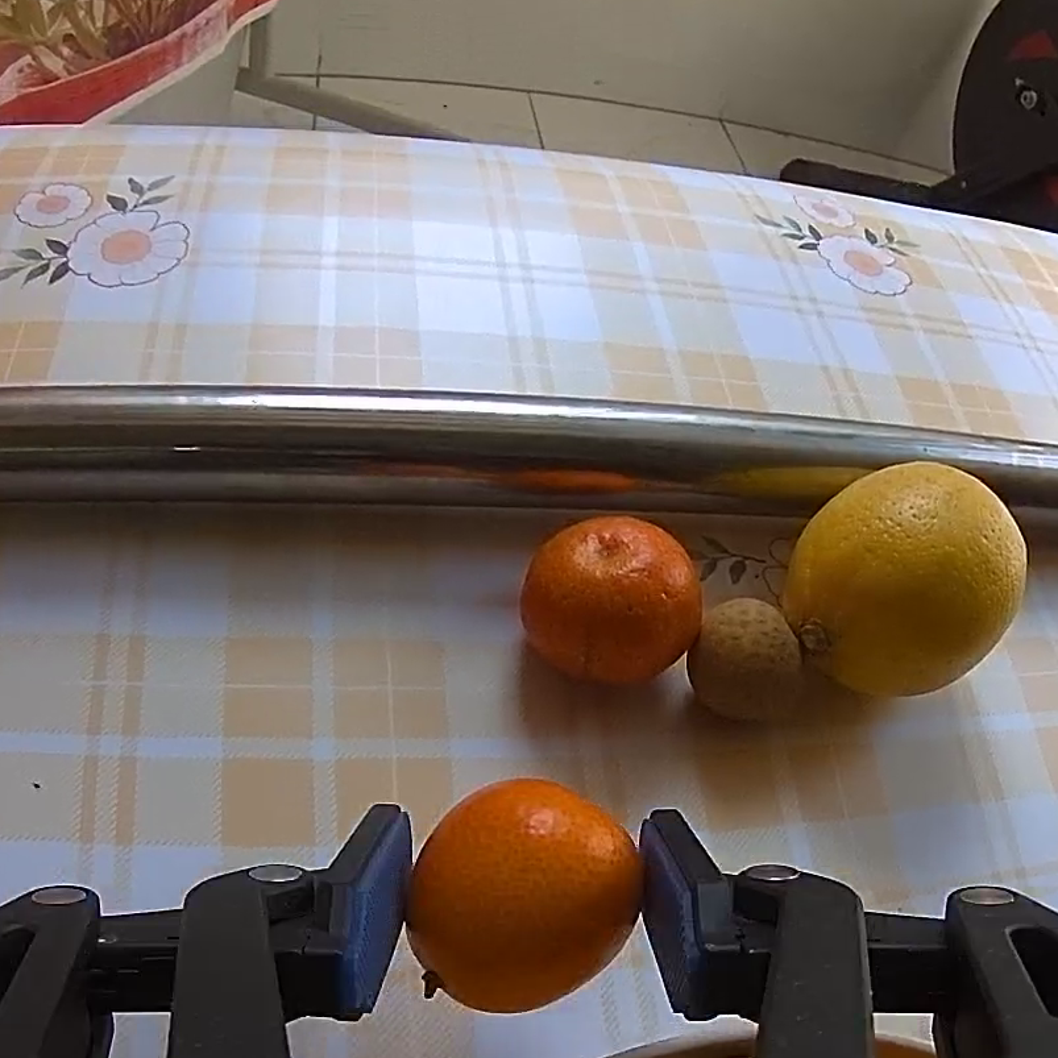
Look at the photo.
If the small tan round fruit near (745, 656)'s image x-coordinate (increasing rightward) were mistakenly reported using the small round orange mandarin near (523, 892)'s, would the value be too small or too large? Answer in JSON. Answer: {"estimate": "too small"}
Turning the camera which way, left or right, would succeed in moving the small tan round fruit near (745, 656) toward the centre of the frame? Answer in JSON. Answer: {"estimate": "right"}
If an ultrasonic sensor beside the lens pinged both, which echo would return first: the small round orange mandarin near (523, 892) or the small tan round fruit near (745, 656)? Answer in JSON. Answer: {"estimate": "the small round orange mandarin"}
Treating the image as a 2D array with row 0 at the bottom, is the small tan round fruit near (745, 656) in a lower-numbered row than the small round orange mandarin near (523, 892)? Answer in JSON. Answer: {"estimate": "no"}
